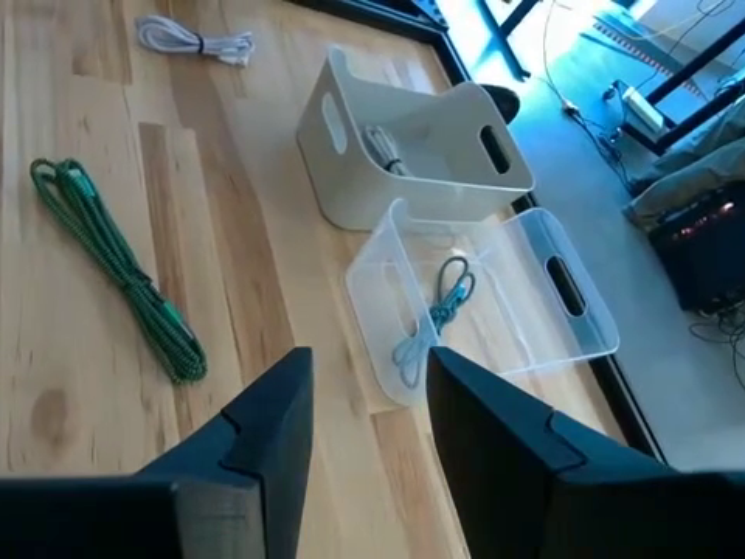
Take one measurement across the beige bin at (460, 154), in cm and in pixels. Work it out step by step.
Actual size ≈ 22.2 cm
Opposite edges: (298, 127), (531, 187)
Apparent size = √((531 - 298)² + (187 - 127)²) = 241 px
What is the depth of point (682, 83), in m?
3.176
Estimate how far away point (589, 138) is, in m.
2.952
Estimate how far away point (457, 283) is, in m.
0.448
